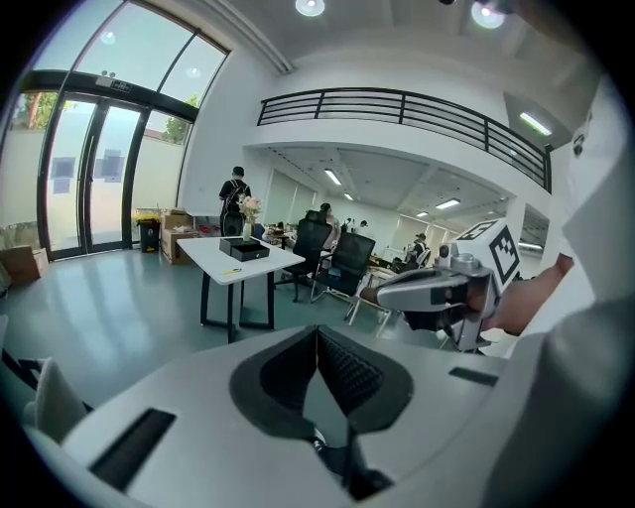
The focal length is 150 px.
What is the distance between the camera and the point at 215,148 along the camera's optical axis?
7.765 feet

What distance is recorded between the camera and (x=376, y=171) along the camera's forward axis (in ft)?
11.33

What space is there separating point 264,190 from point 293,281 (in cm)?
317.5

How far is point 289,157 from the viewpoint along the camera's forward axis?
13.036 ft

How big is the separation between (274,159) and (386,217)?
407.7 centimetres

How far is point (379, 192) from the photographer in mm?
4550

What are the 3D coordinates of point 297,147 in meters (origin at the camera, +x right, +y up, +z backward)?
(-0.472, 2.552, -3.184)

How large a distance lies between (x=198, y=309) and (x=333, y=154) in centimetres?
355.0

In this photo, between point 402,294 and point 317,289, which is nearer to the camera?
point 402,294

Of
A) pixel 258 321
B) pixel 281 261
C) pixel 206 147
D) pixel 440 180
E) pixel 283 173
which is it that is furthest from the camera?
pixel 283 173

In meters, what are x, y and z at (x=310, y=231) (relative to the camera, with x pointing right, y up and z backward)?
(-0.097, 0.302, -2.178)

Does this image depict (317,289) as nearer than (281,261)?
No

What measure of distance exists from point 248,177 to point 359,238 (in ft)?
10.67

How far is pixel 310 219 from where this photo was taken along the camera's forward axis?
219.3 centimetres

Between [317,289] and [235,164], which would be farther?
[235,164]

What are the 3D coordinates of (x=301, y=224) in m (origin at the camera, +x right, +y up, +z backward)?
(-0.236, 0.420, -2.249)

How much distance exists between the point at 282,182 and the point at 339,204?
225.1 centimetres

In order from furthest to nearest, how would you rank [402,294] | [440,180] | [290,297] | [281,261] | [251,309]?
[440,180], [290,297], [251,309], [281,261], [402,294]

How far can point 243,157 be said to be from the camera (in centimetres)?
305.0

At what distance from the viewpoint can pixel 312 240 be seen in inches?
85.07

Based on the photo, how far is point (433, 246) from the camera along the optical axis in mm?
4602

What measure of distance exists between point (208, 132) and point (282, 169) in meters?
2.52

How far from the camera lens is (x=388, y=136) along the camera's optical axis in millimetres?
1837
